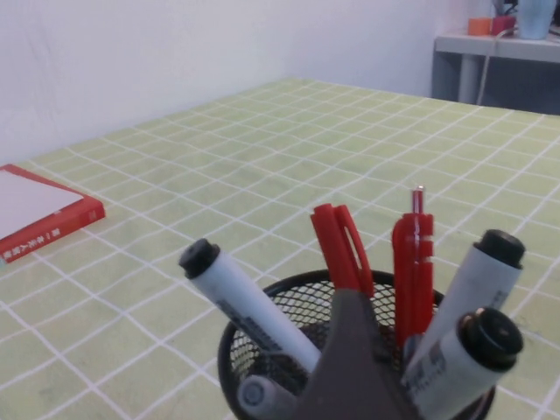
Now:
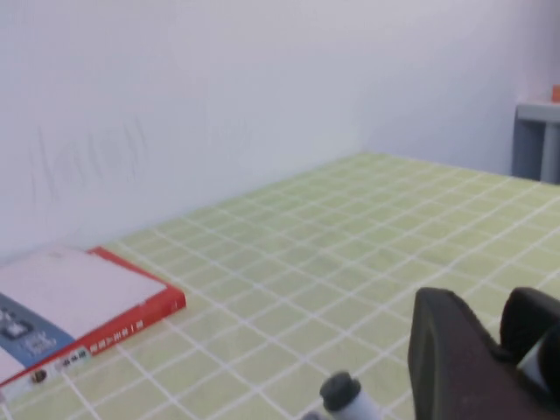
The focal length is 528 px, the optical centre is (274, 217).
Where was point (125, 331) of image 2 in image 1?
[41, 239]
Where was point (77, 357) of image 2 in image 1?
out of view
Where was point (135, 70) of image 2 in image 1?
out of view
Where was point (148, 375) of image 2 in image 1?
[67, 276]
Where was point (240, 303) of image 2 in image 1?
[162, 211]
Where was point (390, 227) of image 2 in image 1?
[313, 142]
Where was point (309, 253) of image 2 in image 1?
[233, 166]
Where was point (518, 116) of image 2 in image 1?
[436, 49]
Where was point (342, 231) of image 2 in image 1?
[266, 147]
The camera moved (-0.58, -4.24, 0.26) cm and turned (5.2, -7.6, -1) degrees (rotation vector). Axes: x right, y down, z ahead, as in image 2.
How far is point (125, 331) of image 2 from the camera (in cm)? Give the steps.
Same point in image 1: (41, 239)
Lens distortion: small
Without the rotation = (41, 239) rotated by (-5.2, 7.6, 1) degrees = (118, 282)
Parallax in y = 282 − 331 = -49 px
Pixels from centre = 282 − 217 = 65 px
Depth = (focal length × move down − pixels from centre × move ahead) / parallax = (528 × (-4.24) − 65 × 0.26) / (-49) = (-2238.72 − 16.9) / (-49) = -2255.62 / (-49) = 46.0 cm
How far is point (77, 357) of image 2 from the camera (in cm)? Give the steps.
Same point in image 1: out of view, so can't triangulate
Depth ≈ 43.6 cm
